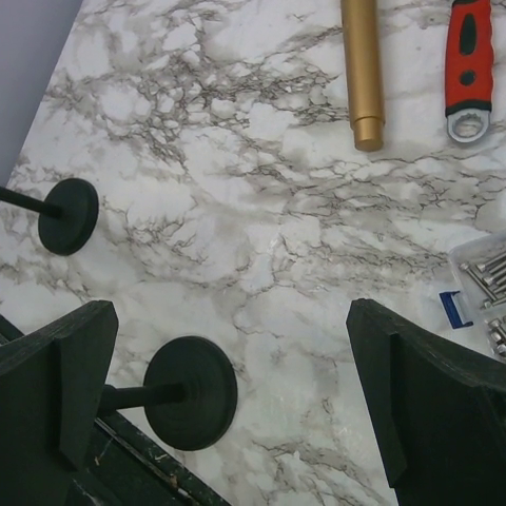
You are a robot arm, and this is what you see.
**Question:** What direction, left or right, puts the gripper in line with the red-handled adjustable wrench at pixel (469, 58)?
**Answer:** right

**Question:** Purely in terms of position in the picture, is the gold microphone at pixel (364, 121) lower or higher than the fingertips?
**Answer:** higher

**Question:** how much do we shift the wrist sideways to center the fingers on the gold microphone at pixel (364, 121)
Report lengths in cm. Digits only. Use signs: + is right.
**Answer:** 10.9

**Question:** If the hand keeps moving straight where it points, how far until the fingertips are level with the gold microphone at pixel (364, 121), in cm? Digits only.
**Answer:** 23.9

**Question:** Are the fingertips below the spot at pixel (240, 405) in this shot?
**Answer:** no

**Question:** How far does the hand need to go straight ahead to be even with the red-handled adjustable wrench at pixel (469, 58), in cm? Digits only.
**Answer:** 25.8

